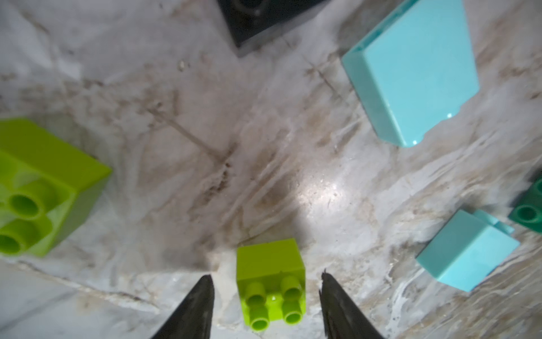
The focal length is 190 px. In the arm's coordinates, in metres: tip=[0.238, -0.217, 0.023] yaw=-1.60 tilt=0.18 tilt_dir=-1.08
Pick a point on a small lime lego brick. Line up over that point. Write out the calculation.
Small lime lego brick: at (270, 263)
Spot straight below the gripper: (268, 283)
Error right in the image ≈ 0.001 m
Error up in the image ≈ 0.013 m
Image right, in the arm's axes = (cos(yaw), sin(yaw)) = (cos(-1.60), sin(-1.60)) = (-0.029, -1.000)
Image up, in the arm's axes = (-sin(yaw), cos(yaw)) = (1.000, -0.029)
Move = error right * image right + error up * image up = 0.001 * (-0.029, -1.000) + 0.013 * (1.000, -0.029) = (0.013, -0.001) m
Target = tip + move = (0.238, -0.217) + (0.013, -0.001) = (0.251, -0.218) m
Length of the move = sqrt(0.013^2 + (-0.001)^2) = 0.013 m
Lined up to begin with (within 0.02 m)? 0.013 < 0.02, so yes
